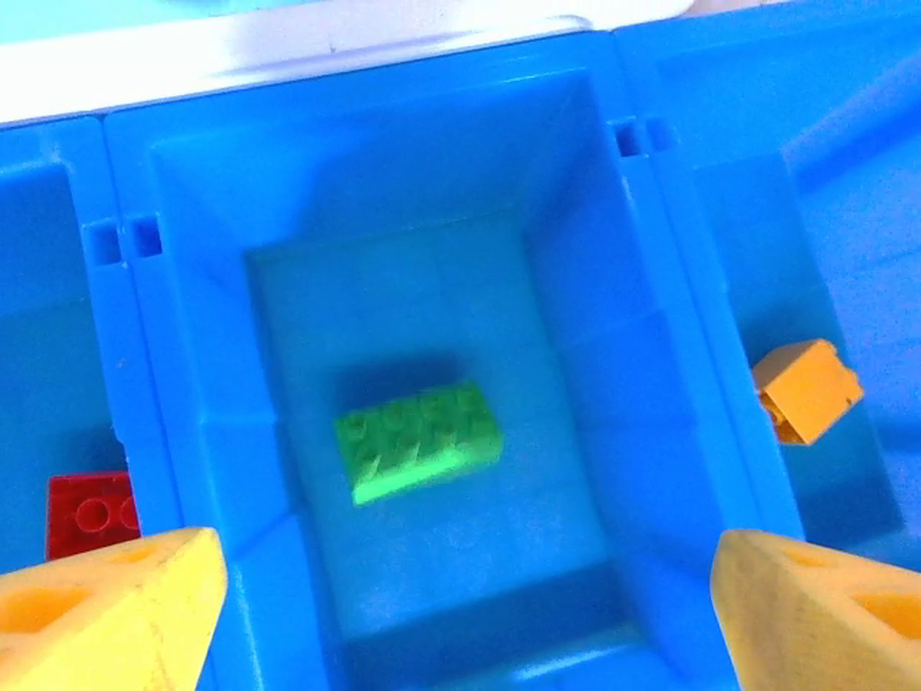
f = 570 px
Suppose the red brick @ <91, 510> gets packed so it sits right over the orange brick @ <806, 393>. In the photo, does the red brick @ <91, 510> move right or left?
right

Looking from the camera, where would a wedge on the orange brick @ <806, 393> stop it from drifting sideways into the green brick @ <419, 439>, right or left?
left

To keep clear of the red brick @ <91, 510>, which way should the gripper head, left or right, from the camera's view?
right

